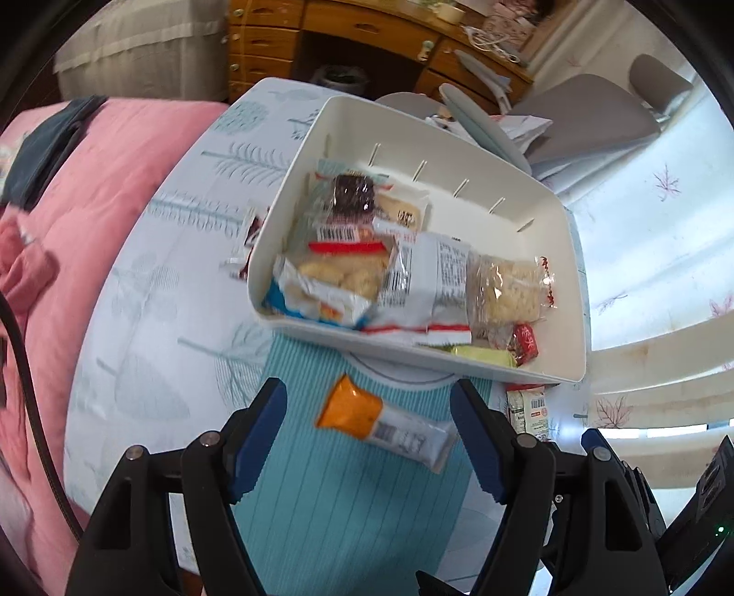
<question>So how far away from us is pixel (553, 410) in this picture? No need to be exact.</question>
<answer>30 cm</answer>
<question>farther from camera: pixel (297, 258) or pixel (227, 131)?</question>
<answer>Pixel (227, 131)</answer>
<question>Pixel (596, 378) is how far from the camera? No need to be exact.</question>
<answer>33 cm</answer>
